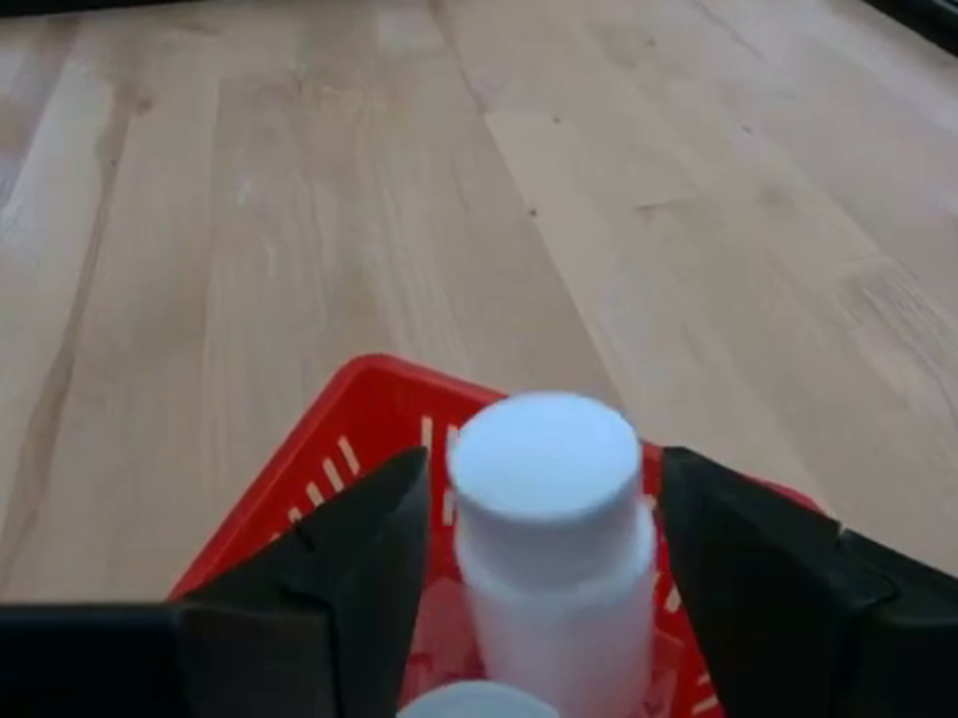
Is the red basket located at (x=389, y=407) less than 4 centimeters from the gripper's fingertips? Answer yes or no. No
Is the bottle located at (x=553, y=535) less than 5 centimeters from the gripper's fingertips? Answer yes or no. Yes
